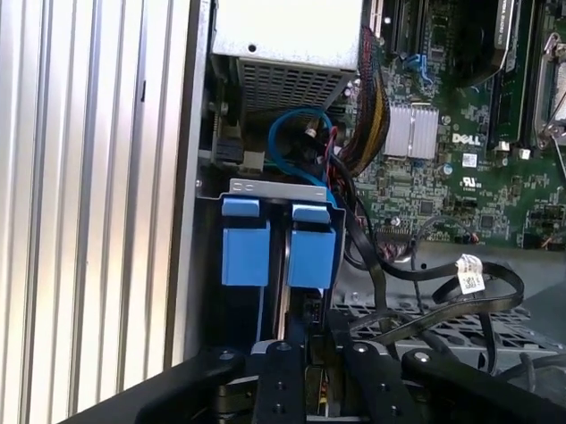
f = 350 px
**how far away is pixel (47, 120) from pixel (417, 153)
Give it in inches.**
About 12.3 inches apart.

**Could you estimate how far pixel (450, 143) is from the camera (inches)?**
It's about 12.0 inches away.

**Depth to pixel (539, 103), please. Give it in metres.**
I'd say 0.308 metres.

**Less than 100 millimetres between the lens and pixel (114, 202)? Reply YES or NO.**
NO

